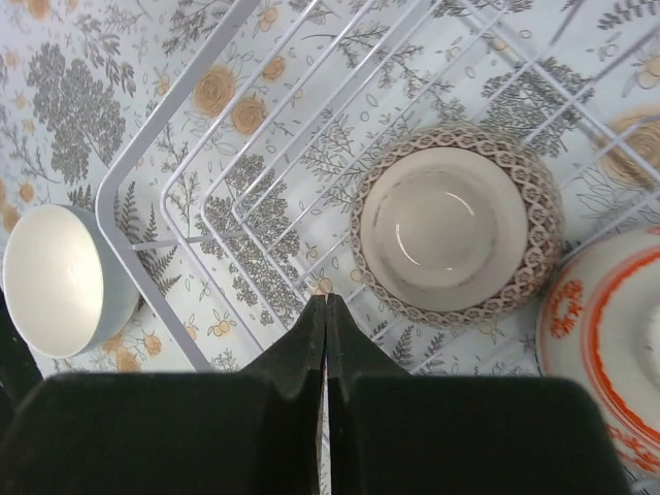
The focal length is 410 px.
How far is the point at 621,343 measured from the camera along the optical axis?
5.84 inches

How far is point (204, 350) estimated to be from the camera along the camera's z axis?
332 millimetres

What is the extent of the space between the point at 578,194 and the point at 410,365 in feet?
0.47

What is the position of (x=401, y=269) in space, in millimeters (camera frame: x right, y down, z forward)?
(31, 8, 179)

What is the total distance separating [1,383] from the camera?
1.458 ft

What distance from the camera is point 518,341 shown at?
241mm

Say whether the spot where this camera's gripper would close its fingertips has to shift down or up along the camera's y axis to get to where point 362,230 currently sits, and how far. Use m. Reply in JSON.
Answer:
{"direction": "up", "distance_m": 0.030}

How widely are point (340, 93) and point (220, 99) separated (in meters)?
0.10

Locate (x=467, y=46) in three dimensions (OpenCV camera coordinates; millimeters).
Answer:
(83, -124, 243)

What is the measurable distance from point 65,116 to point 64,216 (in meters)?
0.14

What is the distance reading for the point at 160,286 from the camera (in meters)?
0.35

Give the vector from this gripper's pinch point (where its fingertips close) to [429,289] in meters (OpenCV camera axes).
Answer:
(0.045, -0.003, 0.027)

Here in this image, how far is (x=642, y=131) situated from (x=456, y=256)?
0.454ft

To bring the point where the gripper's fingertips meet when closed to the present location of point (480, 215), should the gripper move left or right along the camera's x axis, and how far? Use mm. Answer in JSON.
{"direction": "right", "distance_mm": 63}

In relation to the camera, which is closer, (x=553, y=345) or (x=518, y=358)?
(x=553, y=345)

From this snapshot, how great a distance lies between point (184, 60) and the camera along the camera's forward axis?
1.079 ft

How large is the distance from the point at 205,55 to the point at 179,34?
183mm

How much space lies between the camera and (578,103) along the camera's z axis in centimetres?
20.5

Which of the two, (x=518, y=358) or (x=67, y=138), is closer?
(x=518, y=358)

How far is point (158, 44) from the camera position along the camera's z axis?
0.34 meters

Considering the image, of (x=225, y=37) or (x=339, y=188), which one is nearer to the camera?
(x=225, y=37)

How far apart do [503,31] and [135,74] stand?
11.64 inches

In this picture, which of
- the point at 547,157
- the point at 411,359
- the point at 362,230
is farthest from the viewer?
the point at 411,359

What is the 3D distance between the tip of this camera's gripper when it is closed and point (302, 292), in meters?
0.15

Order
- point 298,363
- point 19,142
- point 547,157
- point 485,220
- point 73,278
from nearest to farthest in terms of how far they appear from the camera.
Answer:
point 298,363
point 485,220
point 547,157
point 73,278
point 19,142

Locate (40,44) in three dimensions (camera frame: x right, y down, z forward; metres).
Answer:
(-0.287, -0.205, 0.397)

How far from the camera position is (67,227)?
1.049 feet
